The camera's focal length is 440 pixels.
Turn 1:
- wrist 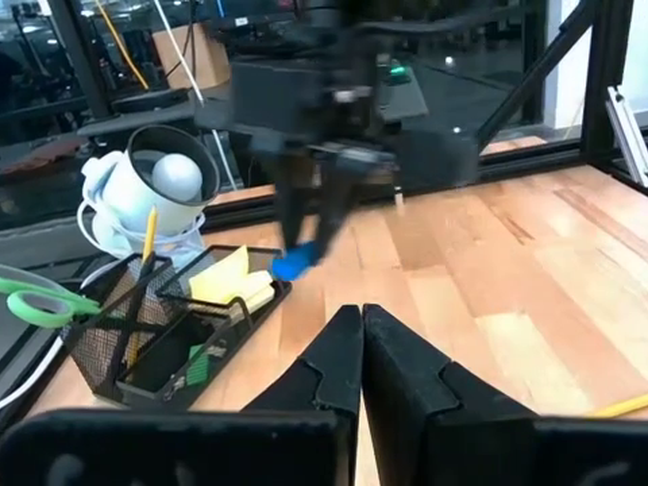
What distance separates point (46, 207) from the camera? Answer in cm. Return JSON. {"result_cm": 320.1}
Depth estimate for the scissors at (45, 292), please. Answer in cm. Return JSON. {"result_cm": 32.9}
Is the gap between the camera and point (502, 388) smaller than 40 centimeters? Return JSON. {"result": true}
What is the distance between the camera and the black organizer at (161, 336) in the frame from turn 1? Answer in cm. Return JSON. {"result_cm": 41.6}
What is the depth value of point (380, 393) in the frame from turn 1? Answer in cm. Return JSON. {"result_cm": 8.1}
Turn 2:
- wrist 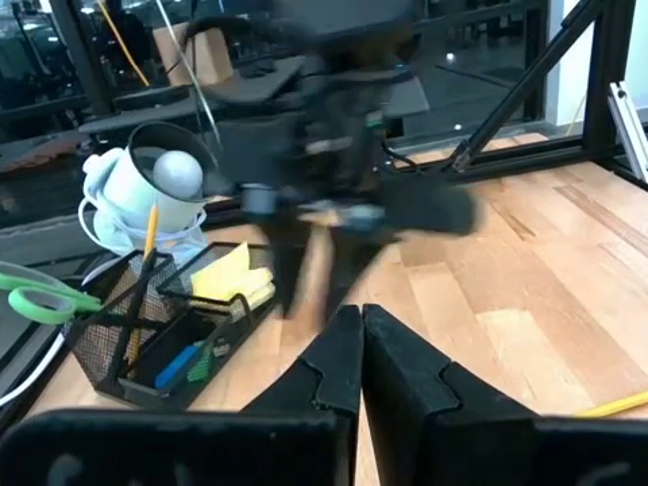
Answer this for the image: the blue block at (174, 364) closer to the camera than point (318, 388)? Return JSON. {"result": false}
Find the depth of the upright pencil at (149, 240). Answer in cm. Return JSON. {"result_cm": 42.8}
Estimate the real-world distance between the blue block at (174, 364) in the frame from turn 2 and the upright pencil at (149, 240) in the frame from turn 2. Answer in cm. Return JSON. {"result_cm": 12.3}
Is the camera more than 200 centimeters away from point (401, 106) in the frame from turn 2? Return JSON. {"result": false}
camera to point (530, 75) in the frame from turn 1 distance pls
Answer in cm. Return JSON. {"result_cm": 60.8}
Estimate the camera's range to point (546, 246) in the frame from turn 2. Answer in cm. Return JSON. {"result_cm": 48.9}
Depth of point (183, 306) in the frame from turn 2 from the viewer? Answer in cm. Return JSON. {"result_cm": 43.8}
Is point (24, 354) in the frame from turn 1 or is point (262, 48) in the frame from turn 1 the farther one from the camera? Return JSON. {"result": "point (24, 354) in the frame from turn 1"}
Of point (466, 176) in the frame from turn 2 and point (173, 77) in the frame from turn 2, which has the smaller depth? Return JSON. {"result": "point (466, 176) in the frame from turn 2"}
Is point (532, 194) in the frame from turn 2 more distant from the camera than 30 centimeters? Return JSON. {"result": true}
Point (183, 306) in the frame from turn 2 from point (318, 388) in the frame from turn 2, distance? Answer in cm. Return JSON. {"result_cm": 40.3}
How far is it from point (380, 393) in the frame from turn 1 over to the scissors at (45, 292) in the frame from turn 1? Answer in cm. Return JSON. {"result_cm": 33.4}
